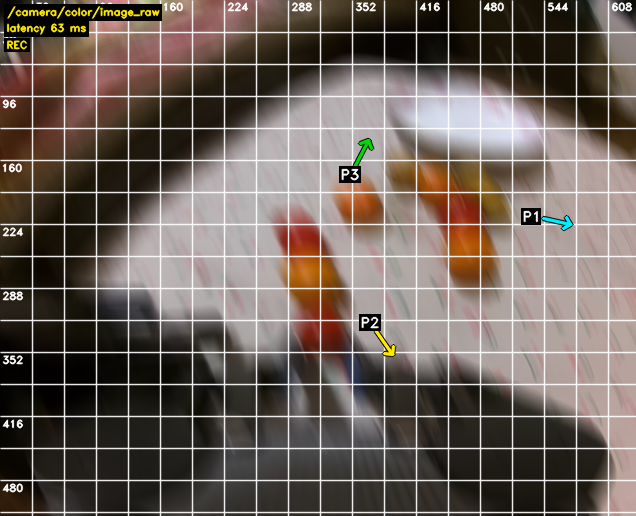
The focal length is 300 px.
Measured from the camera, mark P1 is 191 millimetres away.
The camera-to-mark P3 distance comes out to 290 millimetres.
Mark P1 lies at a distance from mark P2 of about 203 millimetres.
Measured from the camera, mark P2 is 168 millimetres away.
